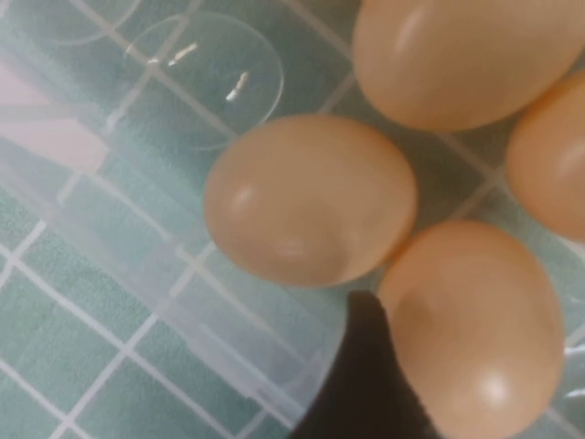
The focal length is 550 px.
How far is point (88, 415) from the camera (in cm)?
19.4
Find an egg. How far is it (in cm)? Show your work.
Position in the image: (309, 198)
Edge pixels: (204, 200), (416, 200)
Size in pixels = 416 − 204 = 212 px
Actual size ≈ 4.9 cm
Distance from the camera = focal length × actual size ÷ size in pixels = 550 × 4.9 ÷ 212 = 12.7 cm
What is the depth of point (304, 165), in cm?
11.9
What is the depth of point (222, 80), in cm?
15.8
